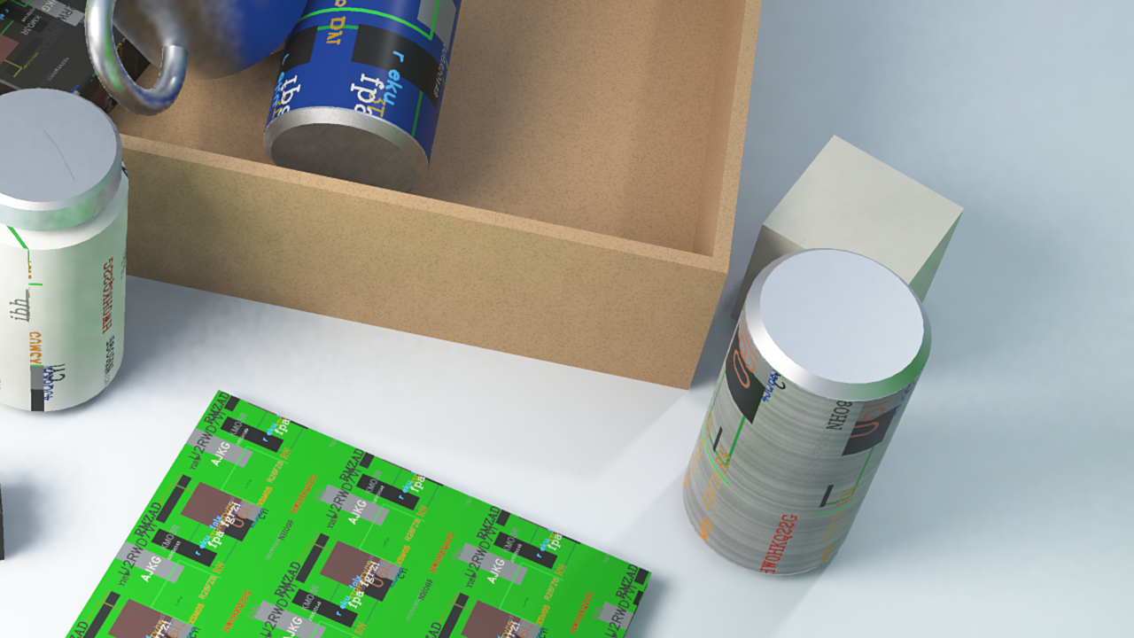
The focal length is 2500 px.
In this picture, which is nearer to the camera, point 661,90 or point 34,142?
point 34,142

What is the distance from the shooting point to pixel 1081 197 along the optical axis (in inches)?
42.66

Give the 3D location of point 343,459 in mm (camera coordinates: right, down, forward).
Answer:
(-83, 52, 930)

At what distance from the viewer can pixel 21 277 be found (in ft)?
2.830

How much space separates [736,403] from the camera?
880mm

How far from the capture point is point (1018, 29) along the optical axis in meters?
1.141

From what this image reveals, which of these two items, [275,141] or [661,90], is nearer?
[275,141]

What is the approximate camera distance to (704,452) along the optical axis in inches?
36.09

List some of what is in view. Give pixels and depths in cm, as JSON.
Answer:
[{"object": "can", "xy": [804, 408], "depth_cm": 85.4}]

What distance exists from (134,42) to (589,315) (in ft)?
0.679

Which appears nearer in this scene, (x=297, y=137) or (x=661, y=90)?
(x=297, y=137)

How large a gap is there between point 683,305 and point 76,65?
0.260 metres

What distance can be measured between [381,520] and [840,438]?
17.4 centimetres

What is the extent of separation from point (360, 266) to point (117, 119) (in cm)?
13.9

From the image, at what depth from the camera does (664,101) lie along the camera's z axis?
1075 millimetres

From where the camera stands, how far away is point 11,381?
2.993ft

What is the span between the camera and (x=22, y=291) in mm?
869

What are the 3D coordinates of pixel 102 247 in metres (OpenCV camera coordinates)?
(-0.161, -0.025, 0.867)
